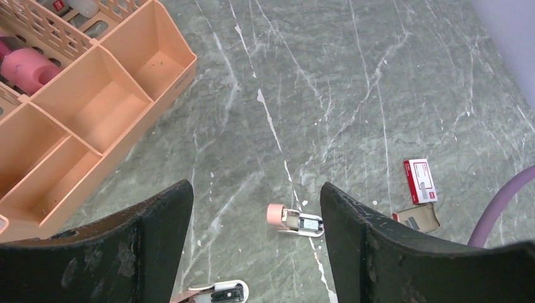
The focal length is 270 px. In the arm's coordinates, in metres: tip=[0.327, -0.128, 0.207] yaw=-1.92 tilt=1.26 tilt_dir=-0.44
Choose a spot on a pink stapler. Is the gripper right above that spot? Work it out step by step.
Pink stapler: pixel (296, 223)
Where the gripper would land: (215, 223)
Gap right in the picture ≈ 0.096 m
Gap up in the picture ≈ 0.002 m
Picture right, in the arm's axes = (cos(yaw), sin(yaw)) = (cos(-1.92), sin(-1.92)) = (-0.342, -0.940)
Picture up, in the arm's axes = (-sin(yaw), cos(yaw)) = (0.940, -0.342)
Move = gap right · picture right + gap up · picture up = 0.096 · (-0.342, -0.940) + 0.002 · (0.940, -0.342) = (-0.031, -0.091) m
New position = tip + move = (0.327, -0.128) + (-0.031, -0.091) = (0.296, -0.219) m
Distance to move = √((-0.031)² + (-0.091)²) = 0.096 m
Lined up (within 0.02 m)? 0.096 ≥ 0.02, so no
